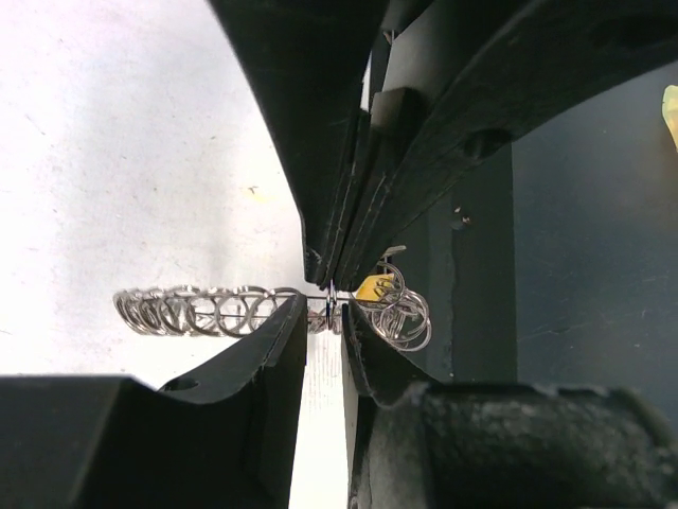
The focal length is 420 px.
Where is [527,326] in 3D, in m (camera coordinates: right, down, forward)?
(0.192, 0.067, 0.418)

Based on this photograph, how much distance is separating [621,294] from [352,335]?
45.9 centimetres

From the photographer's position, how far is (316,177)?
88 millimetres

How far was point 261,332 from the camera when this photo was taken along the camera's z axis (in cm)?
10.7

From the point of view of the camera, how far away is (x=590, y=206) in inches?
18.16

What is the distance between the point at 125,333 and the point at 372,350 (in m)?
0.31

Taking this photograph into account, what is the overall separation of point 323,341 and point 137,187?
21.5 cm

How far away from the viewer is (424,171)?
0.278 ft

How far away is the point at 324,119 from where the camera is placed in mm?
71

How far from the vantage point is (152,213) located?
364 mm

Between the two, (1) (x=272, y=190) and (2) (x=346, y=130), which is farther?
(1) (x=272, y=190)

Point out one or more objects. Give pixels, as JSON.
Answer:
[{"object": "yellow key", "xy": [371, 286]}, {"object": "keyring", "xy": [191, 311]}]

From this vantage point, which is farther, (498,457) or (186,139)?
(186,139)

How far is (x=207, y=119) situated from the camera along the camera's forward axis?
1.280 feet

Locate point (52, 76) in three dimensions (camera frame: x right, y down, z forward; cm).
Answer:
(-25.4, -16.3, 36.8)

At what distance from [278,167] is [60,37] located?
228 millimetres

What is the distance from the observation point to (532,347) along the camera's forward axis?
415 mm
